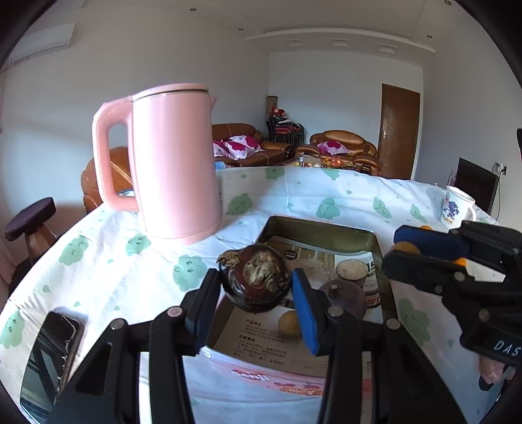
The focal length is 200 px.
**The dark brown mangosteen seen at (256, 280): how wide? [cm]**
3.8 cm.

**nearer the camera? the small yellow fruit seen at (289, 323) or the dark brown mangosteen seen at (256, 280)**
The dark brown mangosteen.

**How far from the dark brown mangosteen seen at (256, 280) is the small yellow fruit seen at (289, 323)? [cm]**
7.6 cm.

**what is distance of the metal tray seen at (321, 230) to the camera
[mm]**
259 mm.

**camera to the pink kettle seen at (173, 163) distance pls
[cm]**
23.3 cm.

